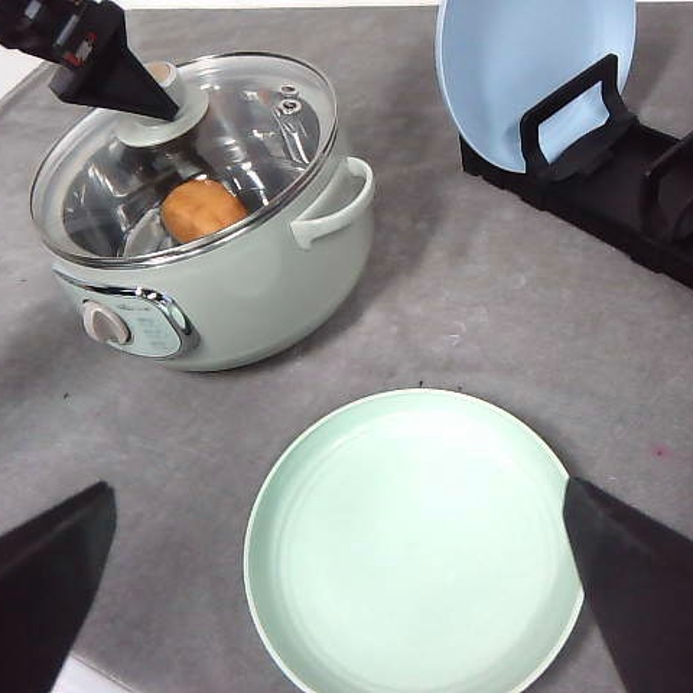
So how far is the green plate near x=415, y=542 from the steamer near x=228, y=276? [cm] Best guess: 20.5 cm.
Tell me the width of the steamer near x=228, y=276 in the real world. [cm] Maybe 22.2 cm.
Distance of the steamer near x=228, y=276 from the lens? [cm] Somewhere near 42.6 cm.
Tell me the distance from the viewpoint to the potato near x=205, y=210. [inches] About 19.7 in from the camera.
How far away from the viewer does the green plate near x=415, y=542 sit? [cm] About 39.8 cm.
